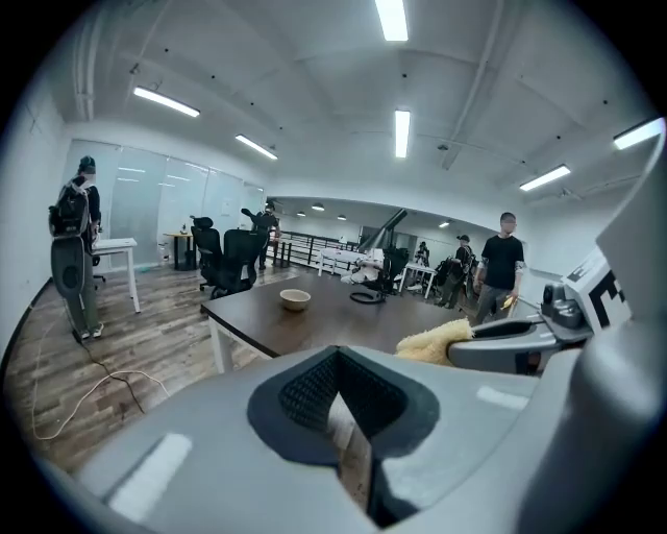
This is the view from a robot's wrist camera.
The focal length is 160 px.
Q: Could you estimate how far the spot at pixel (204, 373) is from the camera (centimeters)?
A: 78 cm
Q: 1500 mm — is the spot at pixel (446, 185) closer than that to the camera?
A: no
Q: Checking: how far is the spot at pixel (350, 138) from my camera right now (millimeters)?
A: 3081 mm
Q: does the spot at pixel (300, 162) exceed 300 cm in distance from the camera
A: yes
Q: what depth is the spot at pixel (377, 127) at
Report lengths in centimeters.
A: 253 cm
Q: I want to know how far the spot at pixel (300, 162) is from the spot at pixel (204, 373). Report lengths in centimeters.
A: 516 cm
